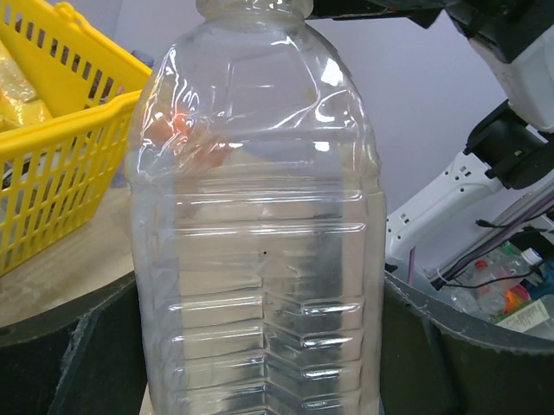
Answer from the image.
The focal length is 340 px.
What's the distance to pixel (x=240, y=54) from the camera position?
~0.097 m.

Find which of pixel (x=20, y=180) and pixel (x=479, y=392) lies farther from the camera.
Pixel (x=20, y=180).

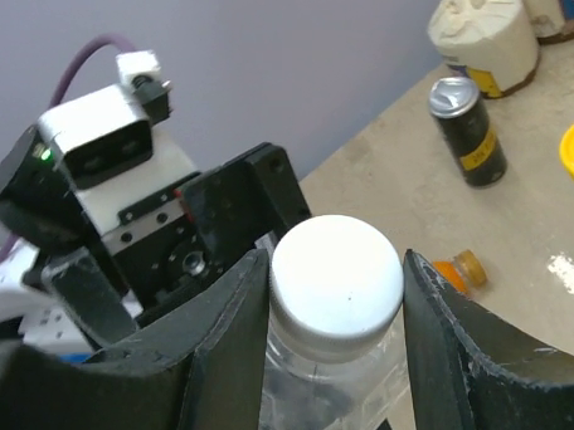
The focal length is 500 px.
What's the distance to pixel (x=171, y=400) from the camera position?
~0.065 m.

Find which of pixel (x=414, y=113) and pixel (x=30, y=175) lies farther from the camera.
Pixel (x=414, y=113).

